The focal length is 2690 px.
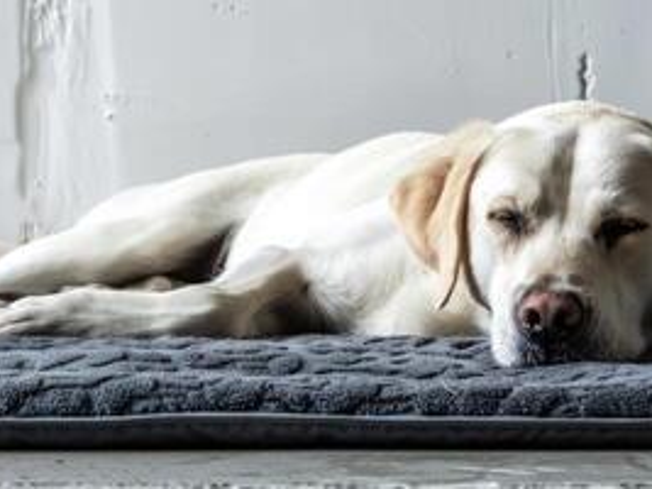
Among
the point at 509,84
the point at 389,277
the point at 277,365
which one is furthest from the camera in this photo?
the point at 509,84

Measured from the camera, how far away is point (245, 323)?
3.59m

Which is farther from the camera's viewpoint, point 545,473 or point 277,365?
point 277,365

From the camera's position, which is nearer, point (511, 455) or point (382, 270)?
point (511, 455)

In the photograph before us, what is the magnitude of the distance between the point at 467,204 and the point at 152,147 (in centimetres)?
140

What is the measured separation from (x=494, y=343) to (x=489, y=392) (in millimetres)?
382

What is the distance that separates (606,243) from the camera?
322 centimetres

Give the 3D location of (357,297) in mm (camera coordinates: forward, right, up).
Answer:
(3671, 43, -72)

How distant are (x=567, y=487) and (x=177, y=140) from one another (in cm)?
240

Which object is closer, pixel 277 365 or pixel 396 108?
pixel 277 365

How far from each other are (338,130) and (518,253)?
4.91 feet

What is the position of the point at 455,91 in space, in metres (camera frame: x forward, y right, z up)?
(4.66, 0.22, 0.26)

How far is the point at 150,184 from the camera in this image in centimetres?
467

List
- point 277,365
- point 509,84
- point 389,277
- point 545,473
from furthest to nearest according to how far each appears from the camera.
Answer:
point 509,84 > point 389,277 > point 277,365 > point 545,473

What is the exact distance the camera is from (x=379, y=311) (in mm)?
3644

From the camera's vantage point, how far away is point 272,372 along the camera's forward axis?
9.83 ft

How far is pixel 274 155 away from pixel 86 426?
2.06m

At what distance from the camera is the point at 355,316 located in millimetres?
3671

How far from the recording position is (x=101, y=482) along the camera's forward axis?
2.45 m

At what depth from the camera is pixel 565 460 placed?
102 inches

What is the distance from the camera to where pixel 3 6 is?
186 inches

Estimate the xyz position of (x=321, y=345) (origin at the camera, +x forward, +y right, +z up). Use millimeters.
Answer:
(3313, -6, -125)

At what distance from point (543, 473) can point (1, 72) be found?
2438 millimetres
